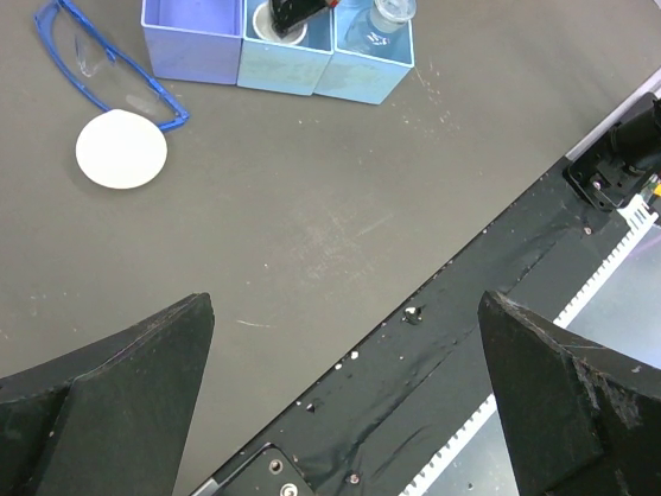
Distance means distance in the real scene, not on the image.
distance between pixel (232, 116) and pixel (183, 107) - 42 mm.
pixel (23, 166) distance from lens - 363 mm.
closer to viewer pixel (268, 118) vs pixel (350, 458) - Pixel (350, 458).
pixel (128, 126) z distance from camera - 374 mm.
pixel (232, 116) distance from lens - 420 mm.
camera-to-pixel (335, 287) distance - 409 mm.
